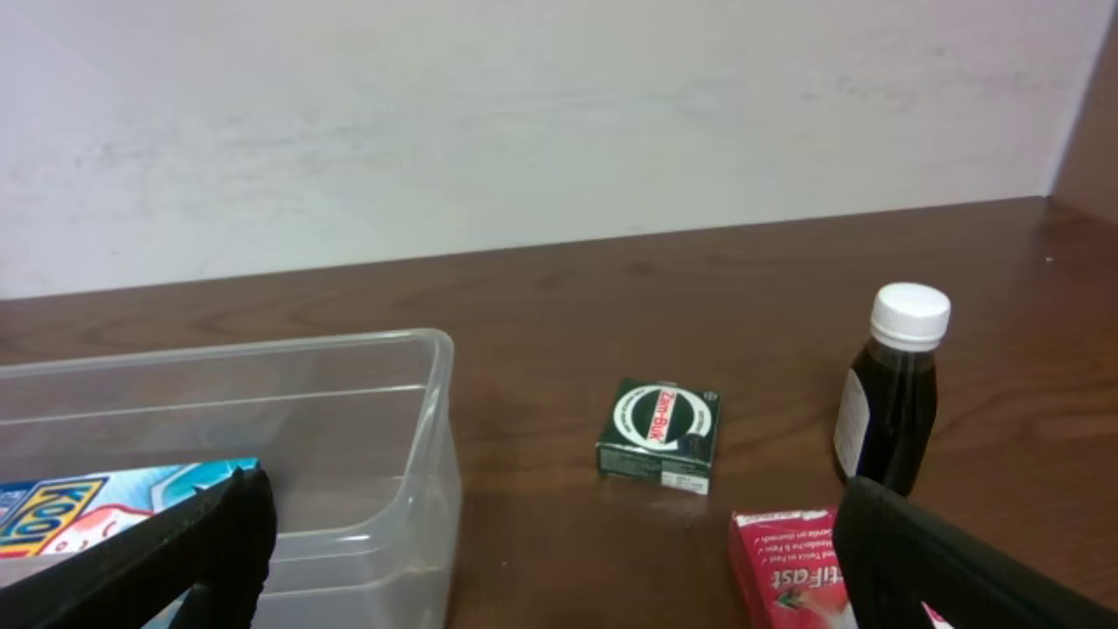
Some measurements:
**Not the length, the width: how wide is the small green box? Tell me briefly.**
For the small green box, the width is 6.0 cm.

**Which one is closer up, the white cap or the small green box? Answer in a sentence.**
In the comparison between the white cap and the small green box, the closer to the camera is the white cap.

**Using depth, how far is the white cap at pixel column 910, row 315 from the small green box at pixel column 657, row 437? Answer in a sentence.**
The small green box at pixel column 657, row 437 lies at a distance from the white cap at pixel column 910, row 315 of about 13.8 cm.

